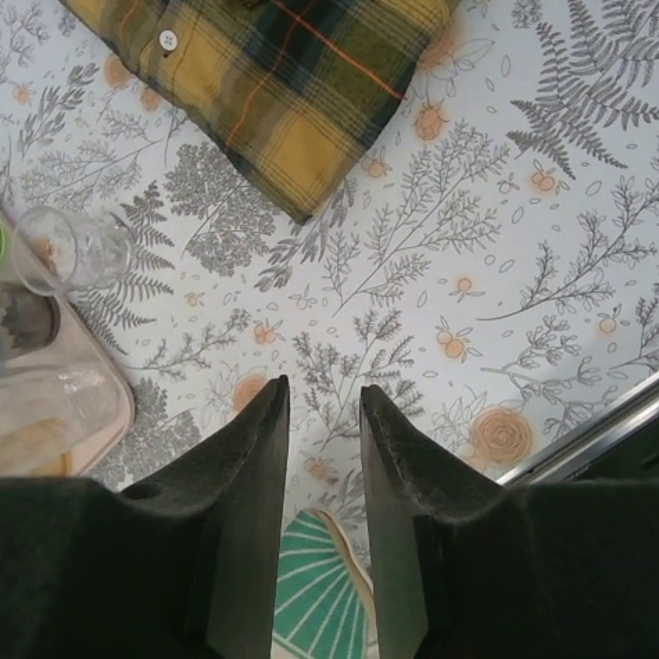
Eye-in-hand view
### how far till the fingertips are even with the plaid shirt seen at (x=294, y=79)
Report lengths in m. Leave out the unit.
0.268

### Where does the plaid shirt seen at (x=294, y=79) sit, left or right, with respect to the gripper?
left

